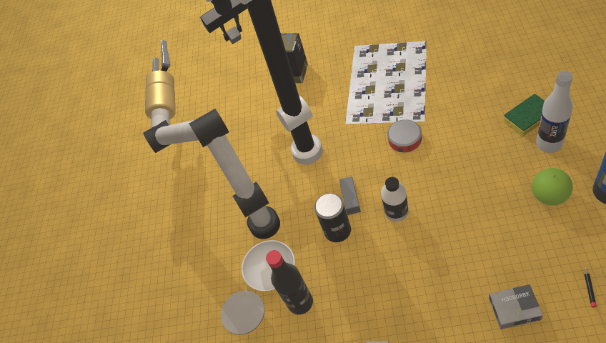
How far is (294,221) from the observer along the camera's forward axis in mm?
1380

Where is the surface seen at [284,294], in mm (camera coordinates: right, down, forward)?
(-37, 253, 1151)

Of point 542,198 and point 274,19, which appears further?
point 542,198

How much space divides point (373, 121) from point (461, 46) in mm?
349

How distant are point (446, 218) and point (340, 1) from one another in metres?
0.85

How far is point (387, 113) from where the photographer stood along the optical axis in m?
1.51

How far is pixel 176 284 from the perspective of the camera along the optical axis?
135.3 centimetres

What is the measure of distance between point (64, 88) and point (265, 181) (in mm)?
849

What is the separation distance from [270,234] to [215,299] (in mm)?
199

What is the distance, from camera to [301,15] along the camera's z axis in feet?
5.94

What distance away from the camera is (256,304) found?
1274 millimetres

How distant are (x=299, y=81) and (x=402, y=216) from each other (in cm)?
54.8

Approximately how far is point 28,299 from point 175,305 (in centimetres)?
40.9

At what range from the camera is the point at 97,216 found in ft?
5.01

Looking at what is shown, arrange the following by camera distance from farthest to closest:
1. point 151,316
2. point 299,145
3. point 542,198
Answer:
point 299,145
point 151,316
point 542,198

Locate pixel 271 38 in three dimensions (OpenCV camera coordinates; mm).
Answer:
(-63, -263, 1109)

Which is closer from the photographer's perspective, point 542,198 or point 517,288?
point 517,288

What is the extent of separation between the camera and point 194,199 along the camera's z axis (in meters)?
1.49

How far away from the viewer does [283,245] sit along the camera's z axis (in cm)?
132.0

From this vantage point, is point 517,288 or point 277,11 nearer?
point 517,288

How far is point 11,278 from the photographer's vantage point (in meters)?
1.47

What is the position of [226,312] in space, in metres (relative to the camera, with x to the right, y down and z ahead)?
(-0.175, 0.322, 1.280)

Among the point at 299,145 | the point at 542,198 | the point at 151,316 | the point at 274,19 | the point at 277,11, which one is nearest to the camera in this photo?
the point at 274,19
